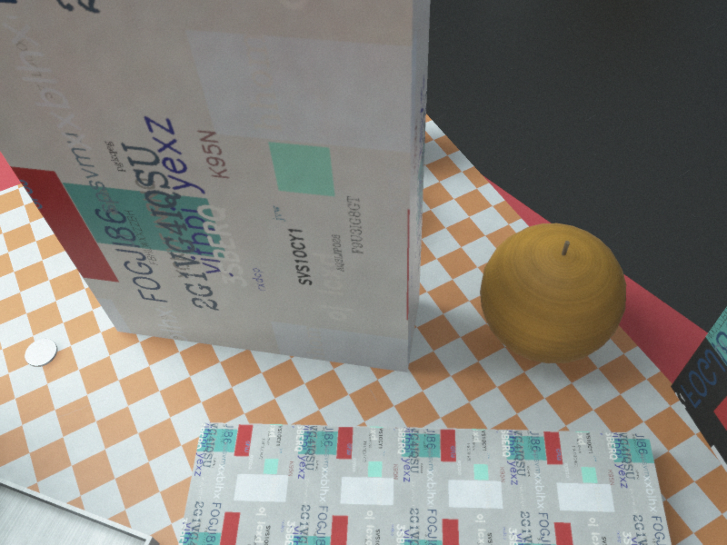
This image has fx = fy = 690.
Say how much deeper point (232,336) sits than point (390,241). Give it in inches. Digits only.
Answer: 4.2
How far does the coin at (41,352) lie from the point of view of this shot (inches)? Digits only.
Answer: 17.5
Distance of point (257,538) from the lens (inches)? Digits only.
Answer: 13.7
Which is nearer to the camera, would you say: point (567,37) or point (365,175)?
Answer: point (365,175)
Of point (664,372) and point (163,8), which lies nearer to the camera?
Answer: point (163,8)
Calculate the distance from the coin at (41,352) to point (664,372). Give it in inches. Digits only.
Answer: 15.4
